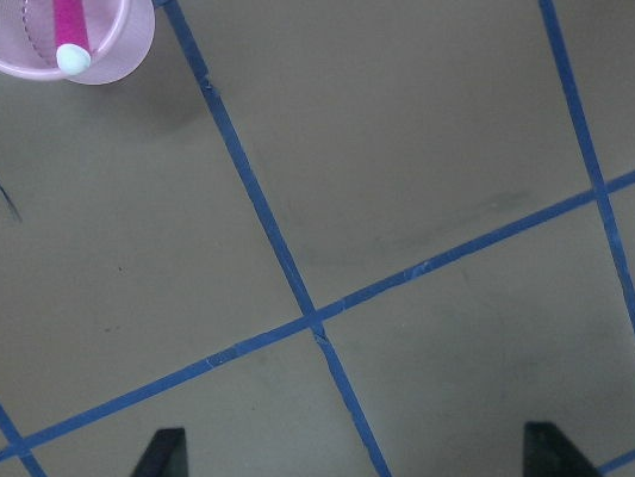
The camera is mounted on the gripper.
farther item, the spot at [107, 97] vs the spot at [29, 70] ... The spot at [107, 97]
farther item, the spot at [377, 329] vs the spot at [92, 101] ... The spot at [377, 329]
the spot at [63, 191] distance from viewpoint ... 15 inches
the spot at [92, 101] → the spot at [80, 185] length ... 2 inches
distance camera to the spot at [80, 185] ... 15 inches
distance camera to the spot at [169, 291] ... 16 inches
